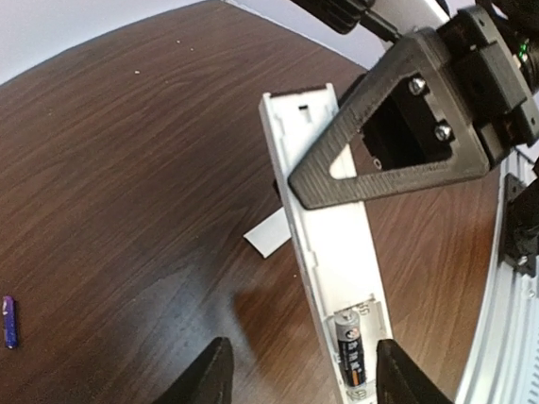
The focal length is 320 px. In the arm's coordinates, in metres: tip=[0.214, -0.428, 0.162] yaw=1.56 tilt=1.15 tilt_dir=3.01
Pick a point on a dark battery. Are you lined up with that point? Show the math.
Dark battery: at (345, 319)
Going straight down, the gripper lands at: (250, 389)
Offset right in the picture ~ 0.021 m
Offset up in the picture ~ 0.017 m
Picture right, in the arm's axes = (cos(yaw), sin(yaw)) = (cos(1.56), sin(1.56)) = (0.011, 1.000)
Picture up, in the arm's axes = (-sin(yaw), cos(yaw)) = (-1.000, 0.011)
Move = offset right * picture right + offset up * picture up = 0.021 * (0.011, 1.000) + 0.017 * (-1.000, 0.011) = (-0.017, 0.021) m
Target = tip + move = (0.214, -0.428) + (-0.017, 0.021) = (0.197, -0.407) m
Length of the move = sqrt((-0.017)**2 + 0.021**2) = 0.027 m
Lined up (within 0.02 m)? 0.027 >= 0.02, so no
